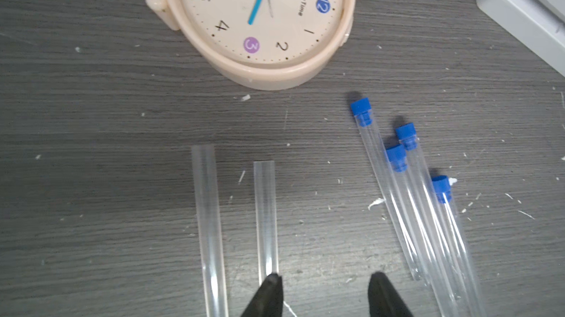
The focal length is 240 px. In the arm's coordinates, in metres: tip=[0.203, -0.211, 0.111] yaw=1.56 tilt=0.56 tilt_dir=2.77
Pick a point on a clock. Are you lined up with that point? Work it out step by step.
Clock: pixel (258, 3)
Spot straight below the gripper: (291, 228)
Error right in the image: about -0.026 m
Error up in the image: about 0.142 m
Image right, in the arm's axes = (cos(yaw), sin(yaw)) = (cos(1.56), sin(1.56)) = (0.011, 1.000)
Image up, in the arm's axes = (-sin(yaw), cos(yaw)) = (-1.000, 0.011)
Move = error right * image right + error up * image up = -0.026 * (0.011, 1.000) + 0.142 * (-1.000, 0.011) = (-0.142, -0.024) m
New position = tip + move = (0.203, -0.211) + (-0.142, -0.024) = (0.061, -0.235) m
Distance to move = sqrt((-0.142)^2 + (-0.024)^2) = 0.144 m
Lined up (within 0.02 m)? 0.144 >= 0.02, so no
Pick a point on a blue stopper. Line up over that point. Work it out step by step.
Blue stopper: pixel (405, 131)
Spot straight below the gripper: (291, 228)
Error right in the image: about 0.092 m
Error up in the image: about 0.072 m
Image right, in the arm's axes = (cos(yaw), sin(yaw)) = (cos(1.56), sin(1.56)) = (0.011, 1.000)
Image up, in the arm's axes = (-sin(yaw), cos(yaw)) = (-1.000, 0.011)
Move = error right * image right + error up * image up = 0.092 * (0.011, 1.000) + 0.072 * (-1.000, 0.011) = (-0.071, 0.093) m
New position = tip + move = (0.203, -0.211) + (-0.071, 0.093) = (0.132, -0.118) m
Distance to move = sqrt((-0.071)^2 + 0.093^2) = 0.117 m
Lined up before the move (within 0.02 m)? 0.117 >= 0.02, so no
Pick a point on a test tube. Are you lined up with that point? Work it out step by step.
Test tube: pixel (362, 109)
Spot straight below the gripper: (291, 228)
Error right in the image: about 0.055 m
Error up in the image: about 0.089 m
Image right, in the arm's axes = (cos(yaw), sin(yaw)) = (cos(1.56), sin(1.56)) = (0.011, 1.000)
Image up, in the arm's axes = (-sin(yaw), cos(yaw)) = (-1.000, 0.011)
Move = error right * image right + error up * image up = 0.055 * (0.011, 1.000) + 0.089 * (-1.000, 0.011) = (-0.088, 0.056) m
New position = tip + move = (0.203, -0.211) + (-0.088, 0.056) = (0.115, -0.155) m
Distance to move = sqrt((-0.088)^2 + 0.056^2) = 0.104 m
Lined up (within 0.02 m)? 0.104 >= 0.02, so no
